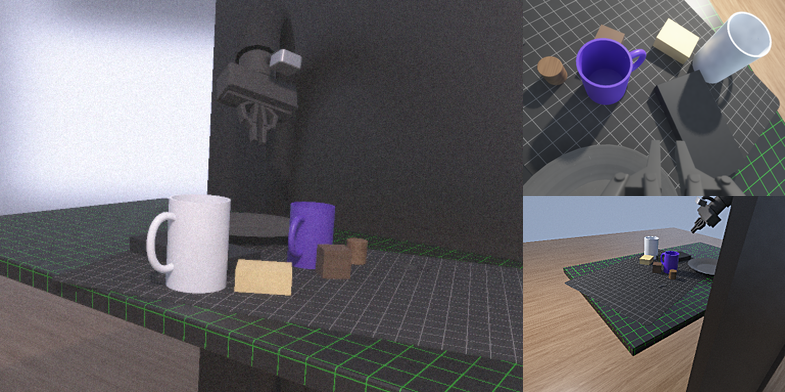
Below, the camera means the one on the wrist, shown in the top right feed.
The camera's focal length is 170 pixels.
<question>How far is the mug at column 606, row 69 from me, looking through this camera?
[a] 68 centimeters [b] 148 centimeters [c] 31 centimeters</question>
<answer>c</answer>
<question>Can you tell how much farther the camera is from the box at column 699, row 124 than from the cylinder at column 552, row 70?
[a] 3 centimeters [b] 10 centimeters [c] 18 centimeters [d] 5 centimeters</question>
<answer>d</answer>
<question>Report the depth value at the block at column 675, row 41.
[a] 72 centimeters [b] 33 centimeters [c] 49 centimeters</question>
<answer>b</answer>
<question>What's the camera depth reading for the spot at pixel column 550, row 31?
[a] 63 centimeters [b] 31 centimeters</question>
<answer>b</answer>
